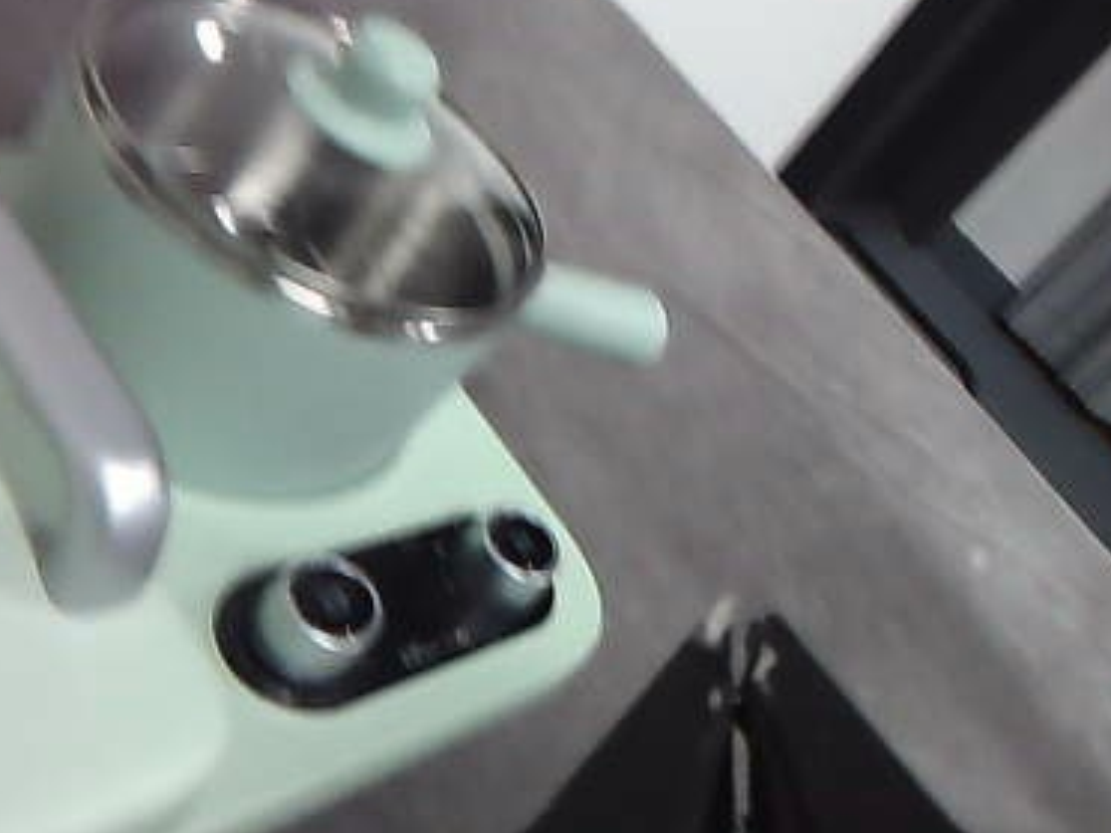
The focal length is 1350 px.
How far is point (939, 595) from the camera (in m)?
0.781
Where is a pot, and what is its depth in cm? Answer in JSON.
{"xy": [288, 246], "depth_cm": 39.4}
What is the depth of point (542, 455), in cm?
64.2
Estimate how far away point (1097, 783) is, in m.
0.743
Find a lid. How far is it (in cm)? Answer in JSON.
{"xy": [294, 135], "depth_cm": 41.2}
